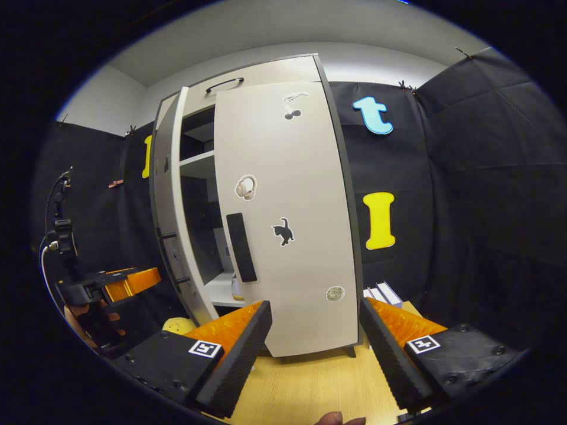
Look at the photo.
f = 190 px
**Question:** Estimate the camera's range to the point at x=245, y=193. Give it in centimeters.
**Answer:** The camera is separated from the point at x=245, y=193 by 38.1 cm.

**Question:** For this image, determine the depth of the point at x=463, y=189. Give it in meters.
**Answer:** The point at x=463, y=189 sits 0.572 m from the camera.

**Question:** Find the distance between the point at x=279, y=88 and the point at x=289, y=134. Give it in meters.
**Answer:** The direct distance between the point at x=279, y=88 and the point at x=289, y=134 works out to 0.155 m.

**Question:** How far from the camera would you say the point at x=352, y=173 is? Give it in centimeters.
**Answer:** Along the camera's viewing axis, the point at x=352, y=173 is 88.0 cm out.

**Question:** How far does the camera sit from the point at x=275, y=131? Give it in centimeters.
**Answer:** The estimated depth of the point at x=275, y=131 from the camera is 37.5 cm.

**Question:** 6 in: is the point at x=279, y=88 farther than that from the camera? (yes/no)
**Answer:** Yes.

